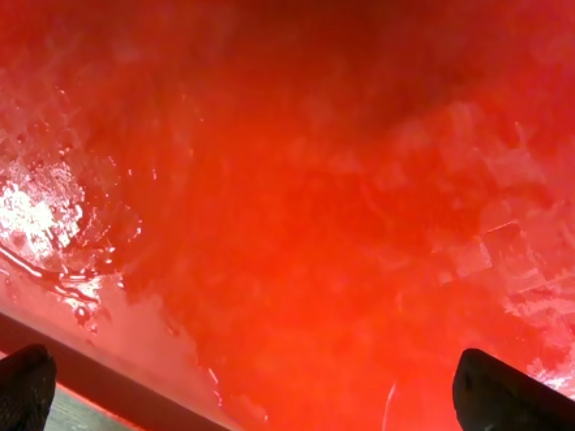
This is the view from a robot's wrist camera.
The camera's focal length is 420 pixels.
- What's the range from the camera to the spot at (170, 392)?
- 22.0 centimeters
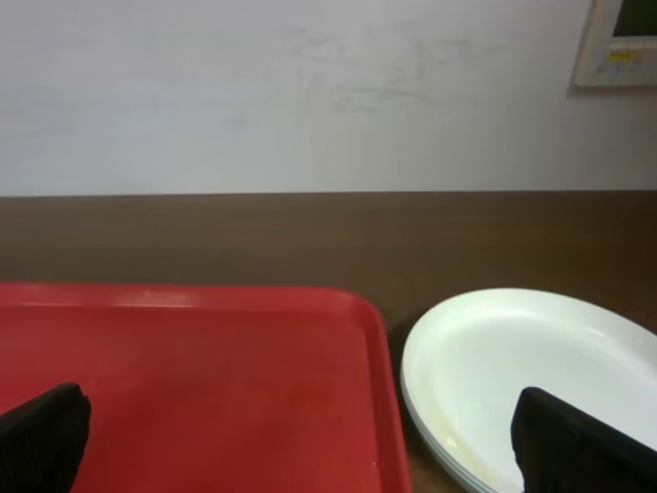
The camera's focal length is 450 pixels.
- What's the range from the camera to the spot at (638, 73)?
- 56.7 centimeters
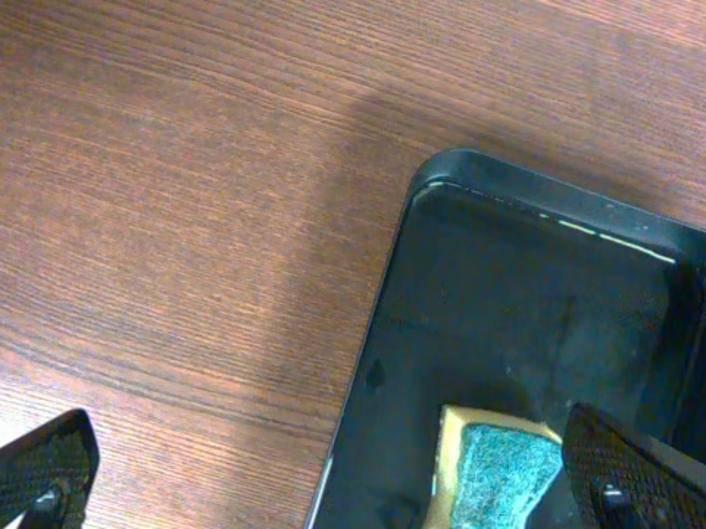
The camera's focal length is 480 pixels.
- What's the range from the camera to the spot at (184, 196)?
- 24.6 centimeters
